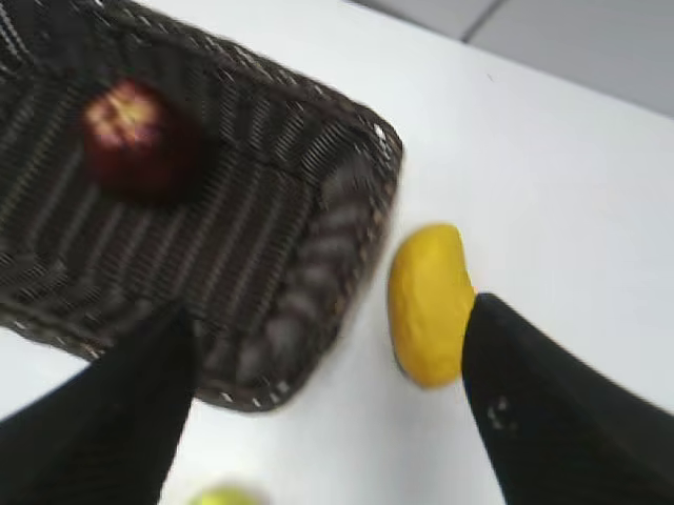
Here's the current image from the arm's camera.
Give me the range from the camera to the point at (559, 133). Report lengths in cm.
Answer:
40.4
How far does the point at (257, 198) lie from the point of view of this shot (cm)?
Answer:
38.8
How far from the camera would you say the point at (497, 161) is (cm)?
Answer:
39.9
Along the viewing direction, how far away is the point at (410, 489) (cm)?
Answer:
35.2
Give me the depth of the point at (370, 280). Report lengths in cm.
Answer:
37.9
